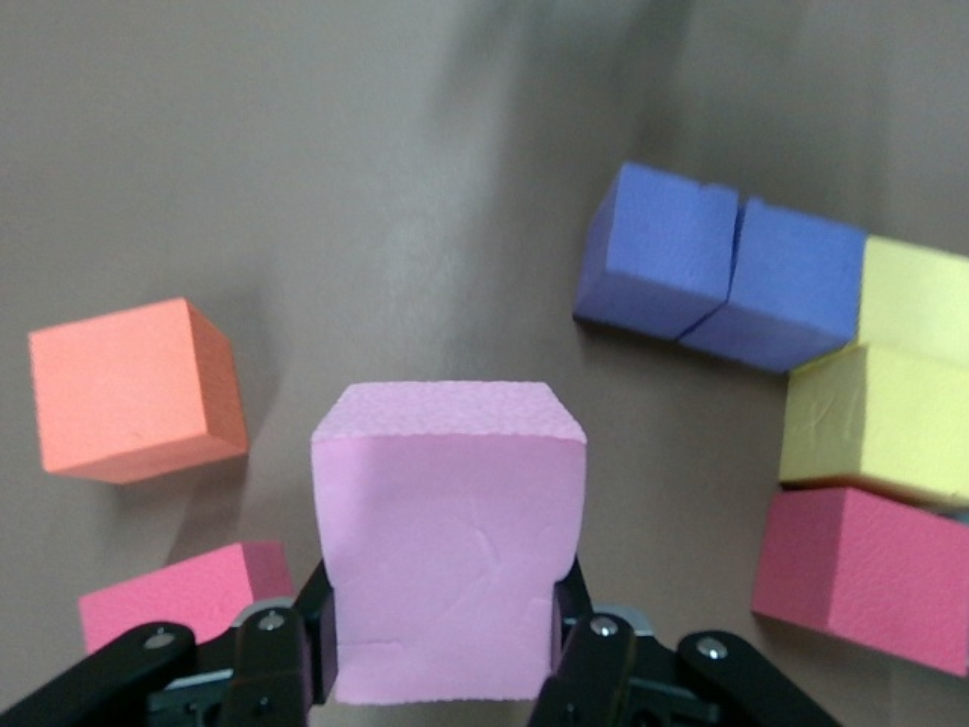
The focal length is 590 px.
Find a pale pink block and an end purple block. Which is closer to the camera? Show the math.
Pale pink block: pixel (448, 480), depth ~ 12.4 cm
End purple block: pixel (660, 230), depth ~ 27.3 cm
Depths: 12.4 < 27.3
Closer: pale pink block
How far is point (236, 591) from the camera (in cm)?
21.9
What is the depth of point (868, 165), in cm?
36.8
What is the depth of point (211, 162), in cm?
32.9
